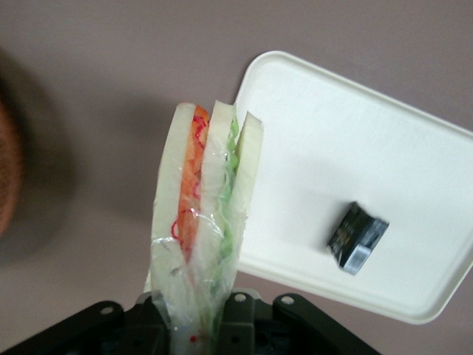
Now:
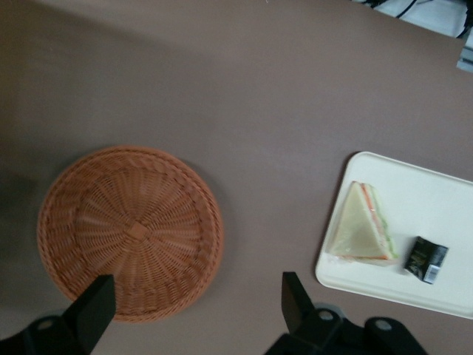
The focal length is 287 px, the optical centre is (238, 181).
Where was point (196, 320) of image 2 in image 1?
[18, 281]
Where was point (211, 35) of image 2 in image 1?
out of view
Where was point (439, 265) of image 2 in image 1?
[369, 247]
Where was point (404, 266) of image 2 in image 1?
[327, 243]
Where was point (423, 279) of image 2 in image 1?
[343, 266]
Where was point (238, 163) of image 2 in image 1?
[66, 51]
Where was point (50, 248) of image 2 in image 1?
out of view
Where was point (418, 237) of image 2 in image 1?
[353, 204]
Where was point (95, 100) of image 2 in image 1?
out of view
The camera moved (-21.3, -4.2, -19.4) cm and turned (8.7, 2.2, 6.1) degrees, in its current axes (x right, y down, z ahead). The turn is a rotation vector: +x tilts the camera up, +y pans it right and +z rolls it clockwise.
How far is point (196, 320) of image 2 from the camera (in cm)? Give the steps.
Match in image 1: (18, 281)
Lens distortion: small
Without the rotation = (18, 281) rotated by (-8.7, -2.2, -6.1) degrees = (-2, 364)
Disparity in x = -2 − 196 = -198 px
Pixels from centre = -2 − 238 = -240 px
Depth = (focal length × move right − pixels from centre × move ahead) ÷ disparity = (287 × (-21.3) − (-240) × (-19.4)) ÷ (-198) = (-6113.1 − 4656) ÷ (-198) = -10769.1 ÷ (-198) = 54.4 cm
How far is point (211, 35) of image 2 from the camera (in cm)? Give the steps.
Match in image 1: out of view, so can't triangulate
Estimated depth ≈ 48.7 cm
